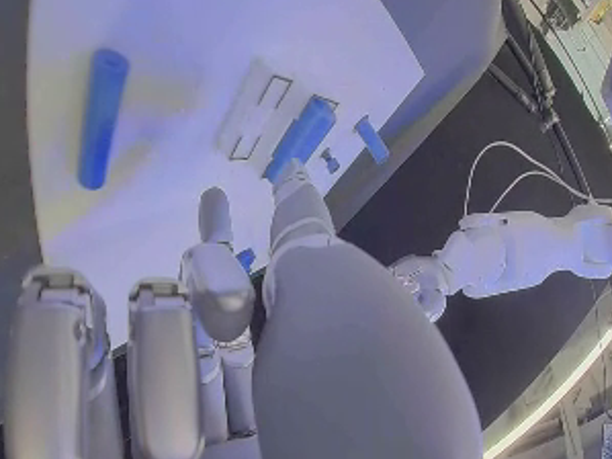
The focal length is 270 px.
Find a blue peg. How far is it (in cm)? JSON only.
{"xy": [101, 115], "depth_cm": 8.5}
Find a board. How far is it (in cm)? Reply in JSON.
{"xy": [254, 109], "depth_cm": 14.9}
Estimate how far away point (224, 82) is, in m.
0.131
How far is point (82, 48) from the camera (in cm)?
7.2
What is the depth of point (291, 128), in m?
0.176
